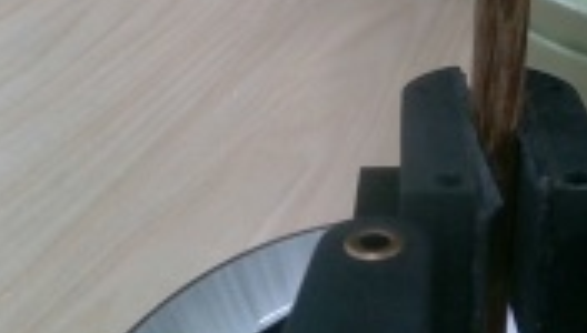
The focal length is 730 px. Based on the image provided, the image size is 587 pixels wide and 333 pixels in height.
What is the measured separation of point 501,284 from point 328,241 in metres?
0.03

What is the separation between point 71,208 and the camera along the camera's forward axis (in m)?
0.28

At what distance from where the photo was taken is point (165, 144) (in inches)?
11.97

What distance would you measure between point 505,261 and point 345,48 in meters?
0.27

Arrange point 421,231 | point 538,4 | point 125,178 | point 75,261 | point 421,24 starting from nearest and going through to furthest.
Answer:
point 421,231, point 538,4, point 75,261, point 125,178, point 421,24

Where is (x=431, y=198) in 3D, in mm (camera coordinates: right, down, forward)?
(15, 3, 75)

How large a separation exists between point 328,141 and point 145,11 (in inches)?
4.99

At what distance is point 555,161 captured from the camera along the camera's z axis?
0.08 meters

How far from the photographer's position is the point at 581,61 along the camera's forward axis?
243 mm

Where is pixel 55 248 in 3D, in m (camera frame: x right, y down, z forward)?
(-0.080, 0.027, 0.270)

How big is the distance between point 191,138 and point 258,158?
3.0 cm

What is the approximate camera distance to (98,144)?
0.30m

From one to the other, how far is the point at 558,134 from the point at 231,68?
0.863 ft

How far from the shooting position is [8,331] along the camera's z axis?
9.81 inches

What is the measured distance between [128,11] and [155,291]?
16.5cm

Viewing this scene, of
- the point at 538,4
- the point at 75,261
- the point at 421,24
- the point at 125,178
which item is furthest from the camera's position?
the point at 421,24

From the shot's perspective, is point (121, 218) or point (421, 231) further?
point (121, 218)

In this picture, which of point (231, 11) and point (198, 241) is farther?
point (231, 11)

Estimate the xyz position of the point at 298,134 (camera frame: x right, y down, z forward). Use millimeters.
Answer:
(3, -14, 308)

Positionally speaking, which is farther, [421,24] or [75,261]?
[421,24]

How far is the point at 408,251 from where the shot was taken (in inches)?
2.74

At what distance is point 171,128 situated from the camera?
1.020 feet

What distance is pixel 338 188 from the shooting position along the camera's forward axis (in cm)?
28.7
